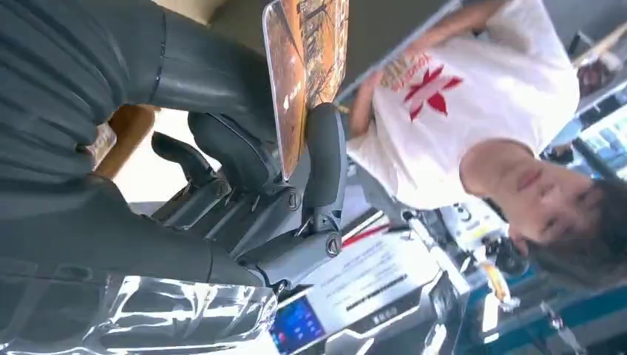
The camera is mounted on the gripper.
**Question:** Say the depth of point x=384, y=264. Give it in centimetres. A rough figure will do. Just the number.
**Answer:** 727

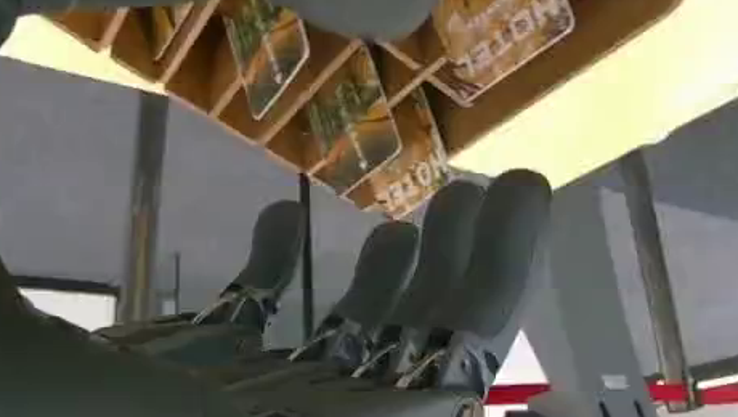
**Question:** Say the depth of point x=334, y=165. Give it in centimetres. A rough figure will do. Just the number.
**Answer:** 33

